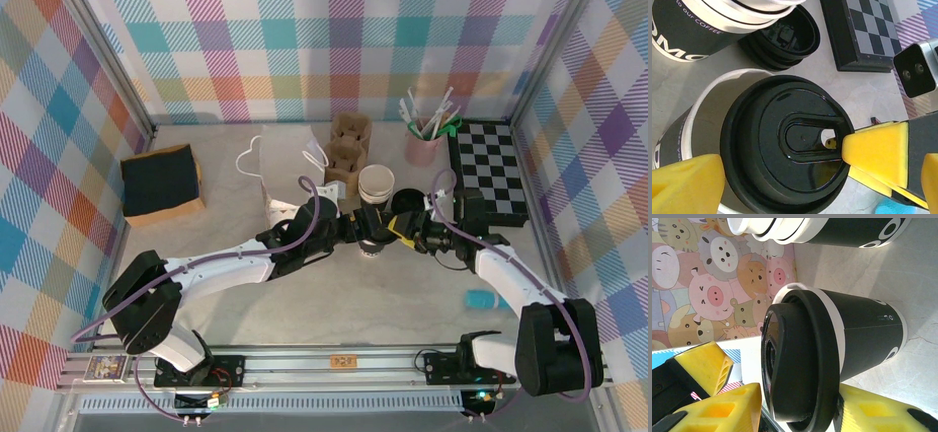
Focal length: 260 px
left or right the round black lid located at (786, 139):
Left
